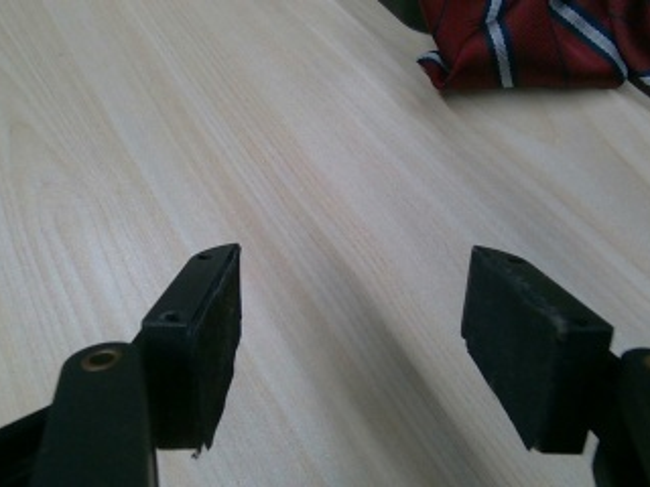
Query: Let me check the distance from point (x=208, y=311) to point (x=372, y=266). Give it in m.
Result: 0.087 meters.
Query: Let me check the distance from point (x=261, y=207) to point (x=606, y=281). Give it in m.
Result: 0.120 meters.
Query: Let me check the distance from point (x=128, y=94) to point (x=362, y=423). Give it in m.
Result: 0.162 meters.
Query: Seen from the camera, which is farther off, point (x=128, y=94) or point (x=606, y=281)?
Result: Point (x=128, y=94).
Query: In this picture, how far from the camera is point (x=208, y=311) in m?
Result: 0.075 meters.
